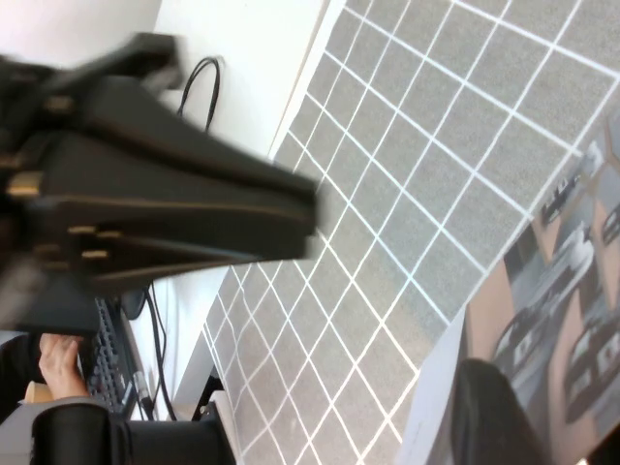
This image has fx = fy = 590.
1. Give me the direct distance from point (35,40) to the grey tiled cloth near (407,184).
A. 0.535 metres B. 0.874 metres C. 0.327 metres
B. 0.874 metres
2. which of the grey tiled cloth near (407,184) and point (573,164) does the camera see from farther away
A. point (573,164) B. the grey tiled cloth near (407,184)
B. the grey tiled cloth near (407,184)
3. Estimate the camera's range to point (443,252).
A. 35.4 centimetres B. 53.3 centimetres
A. 35.4 centimetres
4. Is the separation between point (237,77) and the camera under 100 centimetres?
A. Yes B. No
A. Yes
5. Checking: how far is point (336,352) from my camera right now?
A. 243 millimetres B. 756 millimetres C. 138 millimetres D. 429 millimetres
D. 429 millimetres
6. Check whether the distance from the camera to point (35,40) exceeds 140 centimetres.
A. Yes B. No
B. No
